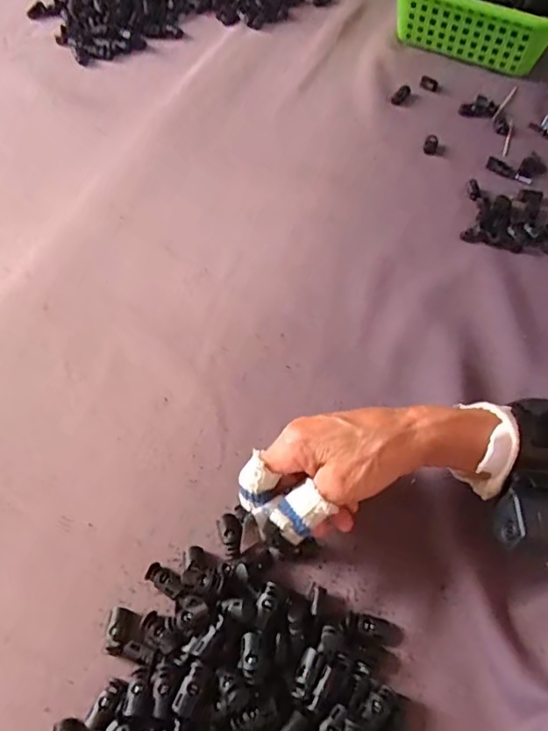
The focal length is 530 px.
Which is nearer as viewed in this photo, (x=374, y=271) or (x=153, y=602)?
(x=153, y=602)

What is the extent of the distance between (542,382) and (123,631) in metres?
0.363

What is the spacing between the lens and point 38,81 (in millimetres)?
626

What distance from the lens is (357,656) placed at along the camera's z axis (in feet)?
1.053

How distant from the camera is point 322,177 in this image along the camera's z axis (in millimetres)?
566

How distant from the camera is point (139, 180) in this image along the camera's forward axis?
54.4 cm

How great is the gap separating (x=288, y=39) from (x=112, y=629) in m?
0.676

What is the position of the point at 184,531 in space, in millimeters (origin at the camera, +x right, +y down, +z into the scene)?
(-62, 117, 368)

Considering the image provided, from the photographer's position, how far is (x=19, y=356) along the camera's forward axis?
43.0cm

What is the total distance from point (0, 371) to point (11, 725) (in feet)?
0.800

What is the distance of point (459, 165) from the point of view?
574 mm

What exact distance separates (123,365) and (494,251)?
0.354 m

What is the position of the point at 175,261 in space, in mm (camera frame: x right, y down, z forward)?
(-90, -95, 491)

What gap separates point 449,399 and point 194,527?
0.223 metres

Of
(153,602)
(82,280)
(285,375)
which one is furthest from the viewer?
(82,280)

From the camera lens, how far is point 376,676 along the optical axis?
31.9 cm

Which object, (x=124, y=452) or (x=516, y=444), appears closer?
(x=516, y=444)

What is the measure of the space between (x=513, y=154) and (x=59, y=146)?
1.604 feet

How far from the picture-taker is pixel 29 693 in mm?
318

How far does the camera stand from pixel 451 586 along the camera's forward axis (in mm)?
346

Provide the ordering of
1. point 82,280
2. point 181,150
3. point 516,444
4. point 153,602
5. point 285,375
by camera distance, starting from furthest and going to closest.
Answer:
point 181,150
point 82,280
point 285,375
point 153,602
point 516,444

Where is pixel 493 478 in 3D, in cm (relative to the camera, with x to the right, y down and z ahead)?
(14.0, 7.2, 33.0)

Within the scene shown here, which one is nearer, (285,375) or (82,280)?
(285,375)
